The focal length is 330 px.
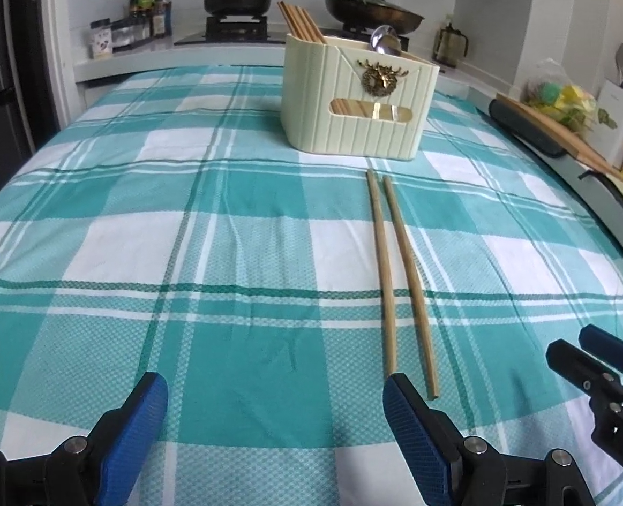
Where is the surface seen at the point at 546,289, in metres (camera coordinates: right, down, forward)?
(0.220, 0.026, 0.249)

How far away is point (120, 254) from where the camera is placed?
8.05 inches

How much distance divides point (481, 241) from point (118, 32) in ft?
3.132

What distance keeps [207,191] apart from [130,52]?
0.702m

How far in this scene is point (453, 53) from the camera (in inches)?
41.80

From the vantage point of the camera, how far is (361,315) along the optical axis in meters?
0.196

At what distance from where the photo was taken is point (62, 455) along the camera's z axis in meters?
0.053

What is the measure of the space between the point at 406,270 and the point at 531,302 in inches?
4.79

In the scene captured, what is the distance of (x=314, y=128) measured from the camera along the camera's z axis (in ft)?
1.094

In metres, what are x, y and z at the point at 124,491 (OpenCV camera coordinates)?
(-0.049, 0.063, 0.060)

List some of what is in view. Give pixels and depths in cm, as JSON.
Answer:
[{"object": "teal checked tablecloth", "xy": [223, 257], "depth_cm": 21.6}, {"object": "cream utensil holder", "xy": [357, 96], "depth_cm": 31.5}]

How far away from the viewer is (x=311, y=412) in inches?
5.72

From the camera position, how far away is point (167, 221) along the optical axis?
0.777 ft

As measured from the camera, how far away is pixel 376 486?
0.120 m

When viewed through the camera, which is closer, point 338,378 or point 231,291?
point 338,378

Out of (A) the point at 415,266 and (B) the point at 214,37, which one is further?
(B) the point at 214,37

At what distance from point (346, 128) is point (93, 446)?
34.7 cm

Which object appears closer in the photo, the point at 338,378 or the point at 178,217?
the point at 338,378
